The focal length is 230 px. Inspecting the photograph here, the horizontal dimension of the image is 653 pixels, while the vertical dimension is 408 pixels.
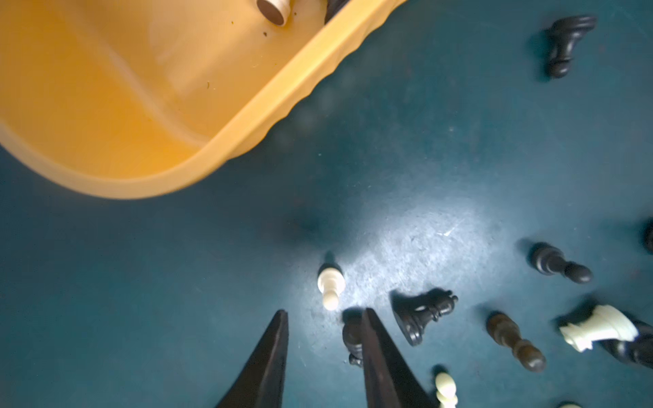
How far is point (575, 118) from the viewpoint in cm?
12.1

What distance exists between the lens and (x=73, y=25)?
117 millimetres

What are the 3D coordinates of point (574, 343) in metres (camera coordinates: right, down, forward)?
(0.143, 0.077, 0.129)

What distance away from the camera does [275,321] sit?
3.41 inches

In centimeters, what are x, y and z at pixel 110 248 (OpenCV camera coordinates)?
(-13.3, 2.9, 14.2)

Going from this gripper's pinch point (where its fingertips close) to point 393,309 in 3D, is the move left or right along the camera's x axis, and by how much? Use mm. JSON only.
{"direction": "right", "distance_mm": 43}

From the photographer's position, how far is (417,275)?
13.7cm

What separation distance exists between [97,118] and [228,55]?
0.212ft

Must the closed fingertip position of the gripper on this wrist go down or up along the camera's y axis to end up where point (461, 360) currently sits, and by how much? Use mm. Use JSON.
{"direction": "down", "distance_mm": 44}

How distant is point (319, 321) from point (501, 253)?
114mm

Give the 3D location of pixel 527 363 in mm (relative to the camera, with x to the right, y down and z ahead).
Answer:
(103, 78, 115)

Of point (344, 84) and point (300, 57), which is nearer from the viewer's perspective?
point (300, 57)

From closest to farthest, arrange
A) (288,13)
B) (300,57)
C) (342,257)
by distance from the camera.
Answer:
1. (300,57)
2. (288,13)
3. (342,257)

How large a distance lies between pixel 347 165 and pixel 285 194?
0.038 meters

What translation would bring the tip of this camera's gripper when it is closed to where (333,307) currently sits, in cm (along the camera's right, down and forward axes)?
(0.6, 0.9, 3.7)

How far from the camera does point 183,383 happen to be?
0.504 ft

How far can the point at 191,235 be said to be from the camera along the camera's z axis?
139 mm

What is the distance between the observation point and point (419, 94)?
0.122 meters

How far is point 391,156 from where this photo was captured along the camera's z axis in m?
0.127

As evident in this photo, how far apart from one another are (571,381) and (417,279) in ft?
0.380

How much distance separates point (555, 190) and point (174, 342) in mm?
245

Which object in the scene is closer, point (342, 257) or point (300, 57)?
point (300, 57)

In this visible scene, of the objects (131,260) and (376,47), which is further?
(131,260)

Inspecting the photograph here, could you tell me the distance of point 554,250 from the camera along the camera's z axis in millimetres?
126

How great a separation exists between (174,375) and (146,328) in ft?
0.117

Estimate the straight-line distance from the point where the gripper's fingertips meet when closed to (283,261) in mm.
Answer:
52

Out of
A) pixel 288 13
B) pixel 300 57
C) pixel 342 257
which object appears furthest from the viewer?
pixel 342 257
